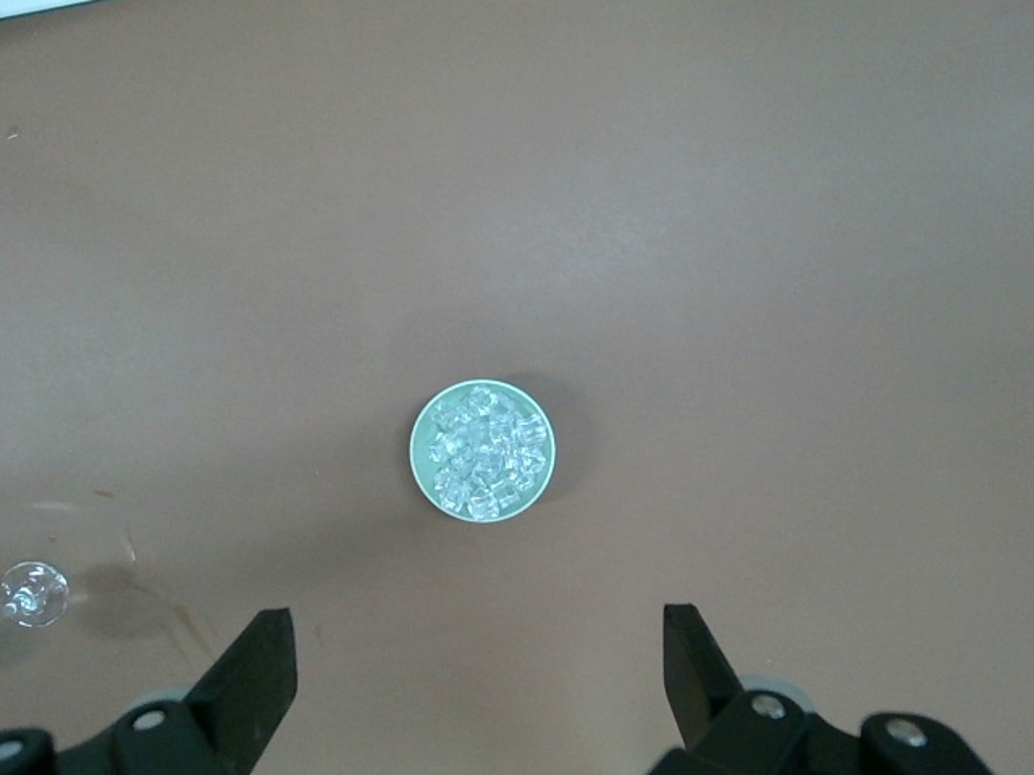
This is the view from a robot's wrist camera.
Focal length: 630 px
Operator: Would you mind estimating how wide the ice seen at (482, 452) is (centimeters)? Roughly is fine. Digits only.
Robot: 11
